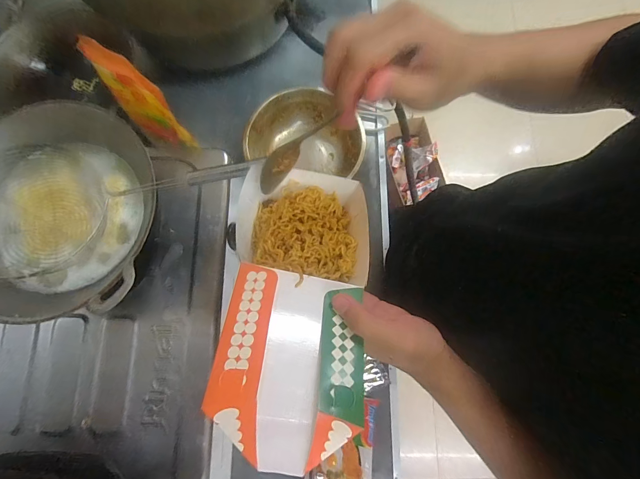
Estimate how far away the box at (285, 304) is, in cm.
26.3
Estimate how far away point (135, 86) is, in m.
0.445
